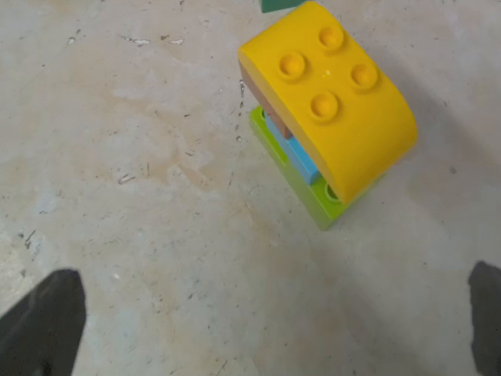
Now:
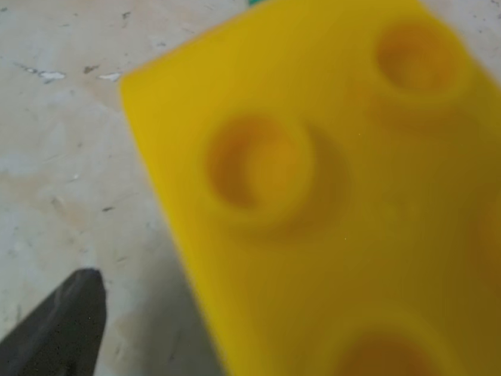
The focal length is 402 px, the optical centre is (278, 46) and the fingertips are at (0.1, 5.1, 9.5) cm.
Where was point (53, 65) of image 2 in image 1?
[141, 35]
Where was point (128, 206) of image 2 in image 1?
[198, 113]
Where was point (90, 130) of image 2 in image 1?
[170, 73]
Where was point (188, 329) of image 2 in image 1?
[236, 170]
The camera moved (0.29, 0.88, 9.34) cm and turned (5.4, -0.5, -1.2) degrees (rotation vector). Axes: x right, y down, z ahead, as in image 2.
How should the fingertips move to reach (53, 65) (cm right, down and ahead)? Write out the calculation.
Match in image 1: (141, 35)
Lens distortion: small
Without the rotation = (141, 35) rotated by (-5.4, 0.5, 1.2) degrees = (145, 70)
Shift in x = 145 - 53 = 92 px
Pixels from centre = 145 - 278 = -133 px
Depth = (focal length * move right - pixels from centre * move ahead) / shift = (402 * 0.29 - (-133) * 9.34) / 92 = (116.58 - (-1242.22)) / 92 = 1358.8 / 92 = 14.8 cm
Right of the camera = (x - centre x) * depth / focal length = (53 - 278) * 14.8 / 402 = -8.3 cm
Down from the camera = (y - centre y) * depth / focal length = (65 - 46) * 14.8 / 402 = 0.7 cm
From the fingertips = (right, down, depth) - fingertips = (-8.3, 0.7, 14.8) - (0.1, 5.1, 9.5) = (-8.4, -4.4, 5.3) cm
Is that point where the fingertips would close? no
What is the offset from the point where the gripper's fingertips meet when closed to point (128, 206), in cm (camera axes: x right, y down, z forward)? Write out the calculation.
Match in image 1: (198, 113)
Lens distortion: small
Without the rotation = (198, 113) rotated by (-5.4, 0.5, 1.2) degrees = (198, 151)
Shift in x = 198 - 128 = 70 px
Pixels from centre = 198 - 278 = -80 px
Depth = (focal length * move right - pixels from centre * move ahead) / shift = (402 * 0.29 - (-80) * 9.34) / 70 = (116.58 - (-747.2)) / 70 = 863.78 / 70 = 12.3 cm
Right of the camera ~ -4.6 cm
Down from the camera ~ 4.5 cm
From the fingertips = (right, down, depth) - fingertips = (-4.6, 4.5, 12.3) - (0.1, 5.1, 9.5) = (-4.7, -0.6, 2.8) cm
Is that point where the fingertips would close? no
